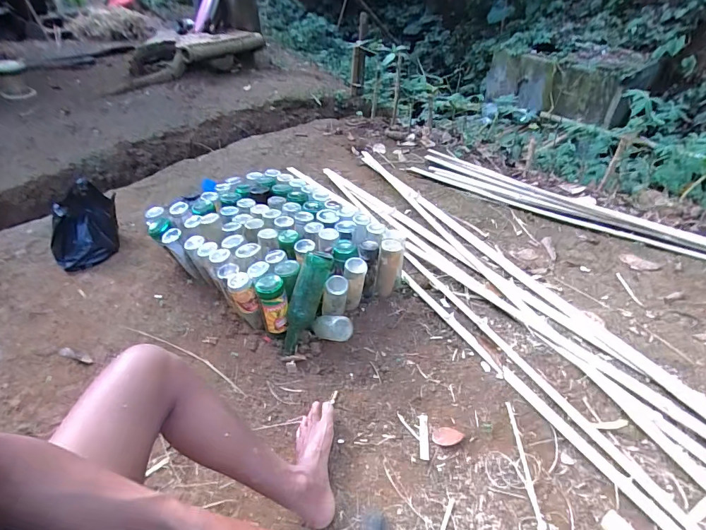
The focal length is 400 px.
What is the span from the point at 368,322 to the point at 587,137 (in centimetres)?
193.6

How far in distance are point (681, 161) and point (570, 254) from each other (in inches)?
54.93

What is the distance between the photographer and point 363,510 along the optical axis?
0.79 m

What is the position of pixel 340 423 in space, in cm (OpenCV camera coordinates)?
(-2.8, 36.3, 91.1)

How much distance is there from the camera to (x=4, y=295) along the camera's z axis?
1304mm

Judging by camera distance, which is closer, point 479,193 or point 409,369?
point 409,369

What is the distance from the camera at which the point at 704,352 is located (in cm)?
109.3

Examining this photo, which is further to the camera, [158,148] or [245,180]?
[158,148]

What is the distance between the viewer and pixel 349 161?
2076 millimetres

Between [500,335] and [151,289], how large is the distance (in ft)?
3.60

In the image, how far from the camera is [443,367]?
1.03 metres

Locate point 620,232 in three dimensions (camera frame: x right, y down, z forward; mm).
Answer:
(1024, -125, 1519)

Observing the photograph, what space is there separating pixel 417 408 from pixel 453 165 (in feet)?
4.43

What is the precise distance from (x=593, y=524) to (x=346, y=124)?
2325 millimetres

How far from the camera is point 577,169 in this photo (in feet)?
7.83

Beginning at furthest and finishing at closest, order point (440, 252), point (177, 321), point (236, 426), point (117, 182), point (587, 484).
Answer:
point (117, 182) > point (440, 252) > point (177, 321) > point (587, 484) > point (236, 426)

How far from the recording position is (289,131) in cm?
251.5

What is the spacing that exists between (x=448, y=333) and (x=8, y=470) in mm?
962

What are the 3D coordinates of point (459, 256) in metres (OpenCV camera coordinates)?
(0.372, -0.031, 1.392)

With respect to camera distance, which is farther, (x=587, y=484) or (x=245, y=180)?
(x=245, y=180)

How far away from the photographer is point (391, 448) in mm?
874

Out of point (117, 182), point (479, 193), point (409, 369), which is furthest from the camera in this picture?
point (117, 182)

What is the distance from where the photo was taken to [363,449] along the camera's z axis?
2.867 ft
